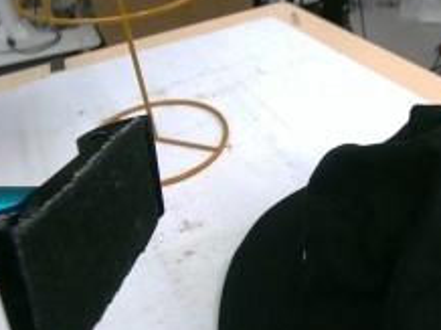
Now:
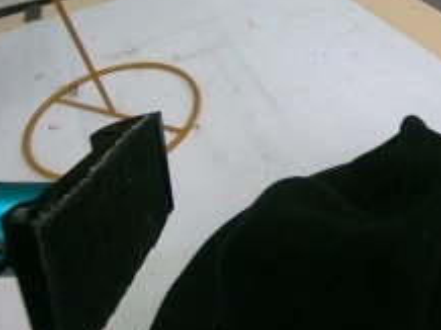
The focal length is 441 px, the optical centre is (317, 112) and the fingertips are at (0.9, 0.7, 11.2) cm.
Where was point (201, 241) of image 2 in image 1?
[254, 218]
